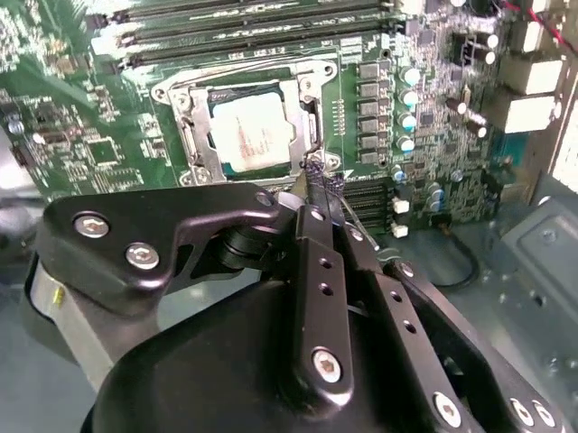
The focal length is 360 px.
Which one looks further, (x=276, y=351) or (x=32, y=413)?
(x=32, y=413)

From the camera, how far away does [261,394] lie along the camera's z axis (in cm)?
6.0

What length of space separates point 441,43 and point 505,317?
152 millimetres

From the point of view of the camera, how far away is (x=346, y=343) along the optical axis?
69 millimetres

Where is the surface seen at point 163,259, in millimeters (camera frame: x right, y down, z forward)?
(-25, 9, 72)

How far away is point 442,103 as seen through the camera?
0.210 m

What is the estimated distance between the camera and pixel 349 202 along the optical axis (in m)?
0.243

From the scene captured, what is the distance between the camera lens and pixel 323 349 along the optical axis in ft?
0.212

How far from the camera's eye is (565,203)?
0.187 metres

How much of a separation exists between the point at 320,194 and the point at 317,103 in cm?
7.9

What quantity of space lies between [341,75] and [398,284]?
13.7 cm

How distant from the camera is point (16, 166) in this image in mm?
234

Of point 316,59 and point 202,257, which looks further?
point 316,59

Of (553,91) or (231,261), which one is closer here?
(231,261)

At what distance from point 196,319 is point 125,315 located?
0.013m

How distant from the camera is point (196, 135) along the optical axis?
20.7 cm

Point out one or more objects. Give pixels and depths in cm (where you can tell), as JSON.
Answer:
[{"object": "cpu cover", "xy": [194, 135], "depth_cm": 20.8}, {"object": "thin wire lever", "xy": [361, 230]}]

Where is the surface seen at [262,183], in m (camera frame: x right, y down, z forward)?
(-0.016, -0.020, 0.231)
